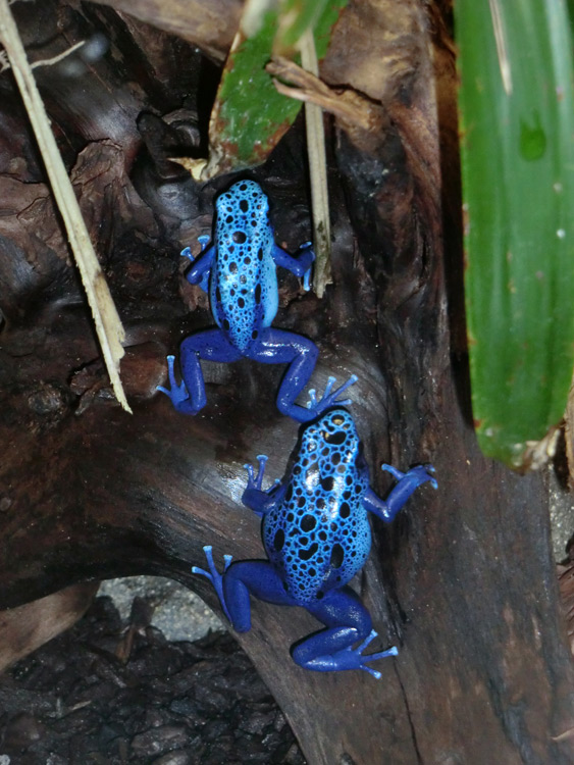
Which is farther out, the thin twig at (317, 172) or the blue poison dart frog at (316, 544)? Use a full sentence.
Between the thin twig at (317, 172) and the blue poison dart frog at (316, 544), the more distant from the lens is the blue poison dart frog.
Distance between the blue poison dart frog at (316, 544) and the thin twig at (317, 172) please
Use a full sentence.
A straight line from the blue poison dart frog at (316, 544) to the thin twig at (317, 172) would be 8.4 cm long.
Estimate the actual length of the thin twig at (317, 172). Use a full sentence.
The span of the thin twig at (317, 172) along its longest direction is 5.2 cm.
